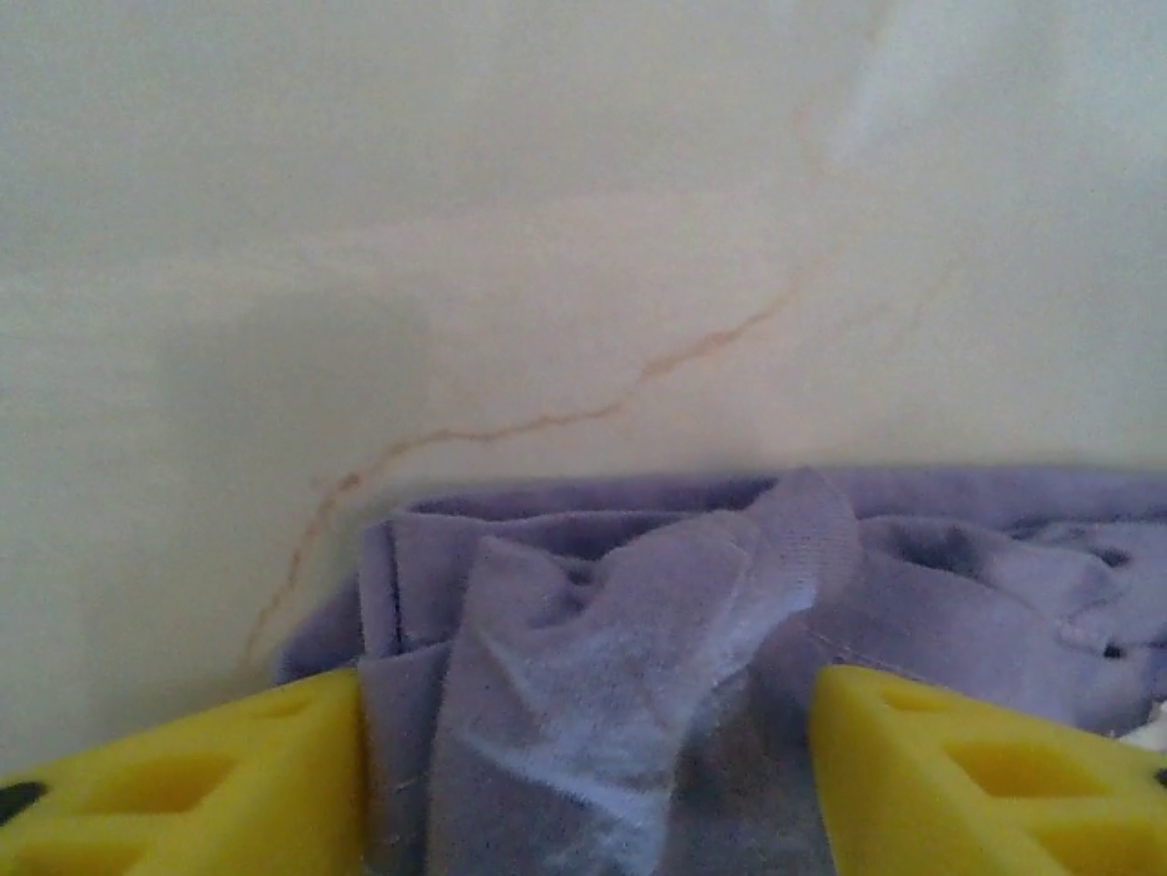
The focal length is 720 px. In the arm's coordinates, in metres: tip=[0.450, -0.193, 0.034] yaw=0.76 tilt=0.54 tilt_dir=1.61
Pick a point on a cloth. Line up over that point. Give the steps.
Cloth: at (589, 657)
Where the gripper would land: (596, 704)
Gap right in the picture ≈ -0.006 m
Gap up in the picture ≈ 0.011 m
Picture right, in the arm's axes = (cos(yaw), sin(yaw)) = (cos(0.76), sin(0.76)) = (0.725, 0.689)
Picture up, in the arm's axes = (-sin(yaw), cos(yaw)) = (-0.689, 0.725)
Move = gap right * picture right + gap up * picture up = -0.006 * (0.725, 0.689) + 0.011 * (-0.689, 0.725) = (-0.012, 0.004) m
New position = tip + move = (0.450, -0.193) + (-0.012, 0.004) = (0.438, -0.189) m
Length of the move = sqrt((-0.012)^2 + 0.004^2) = 0.013 m
Already lined up (within 0.02 m)? 0.013 < 0.02, so yes
